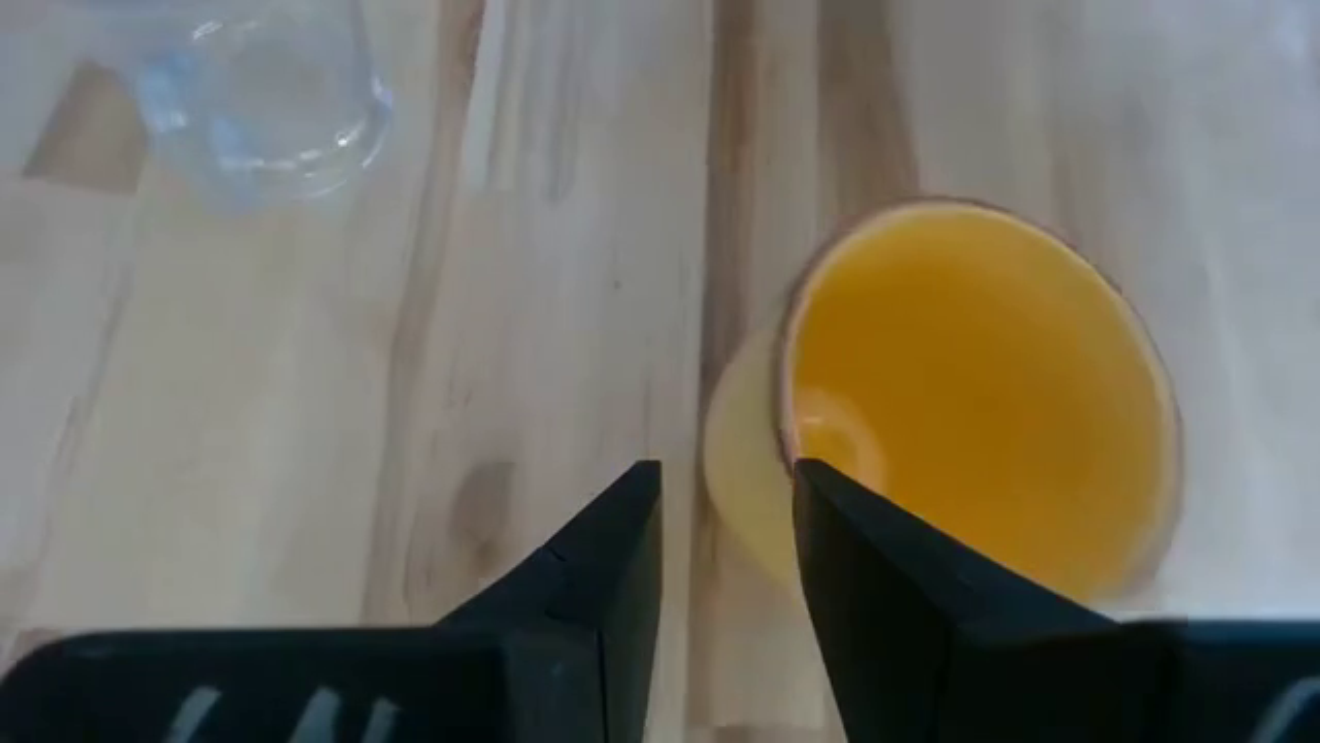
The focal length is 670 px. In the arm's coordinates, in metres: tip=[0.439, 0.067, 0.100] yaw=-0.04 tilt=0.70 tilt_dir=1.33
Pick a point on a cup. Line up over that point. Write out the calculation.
Cup: pixel (951, 370)
Where the gripper would land: (646, 537)
Error right in the picture ≈ 0.071 m
Error up in the picture ≈ 0.039 m
Picture right, in the arm's axes = (cos(yaw), sin(yaw)) = (cos(-0.04), sin(-0.04)) = (0.999, -0.040)
Picture up, in the arm's axes = (-sin(yaw), cos(yaw)) = (0.040, 0.999)
Move = error right * picture right + error up * picture up = 0.071 * (0.999, -0.040) + 0.039 * (0.040, 0.999) = (0.072, 0.036) m
Goal = tip + move = (0.439, 0.067) + (0.072, 0.036) = (0.511, 0.103) m
Length of the move = sqrt(0.072^2 + 0.036^2) = 0.080 m
Lined up to begin with (within 0.02 m)? 0.080 >= 0.02, so no
